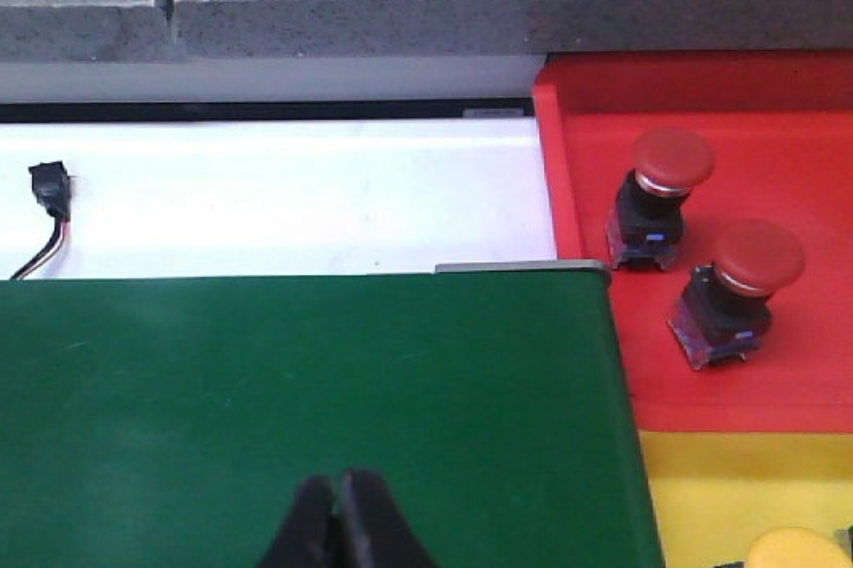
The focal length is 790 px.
What forward distance along the approach axis separates the fingertips from the red button @ <672, 156> (centimetres)? No need to be exact. Answer: 29 cm
Camera frame question: should the TCP go up or down to point at the red button @ <672, 156>? Answer: up
Tell me whether the jaws would still fall short of the yellow tray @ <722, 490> once pushed 10 cm along their axis. Reply YES or NO. Answer: YES
How far does the hand need to go straight ahead to be even with the small black connector @ <50, 183> (centimetres)? No need to be exact. Answer: 38 cm
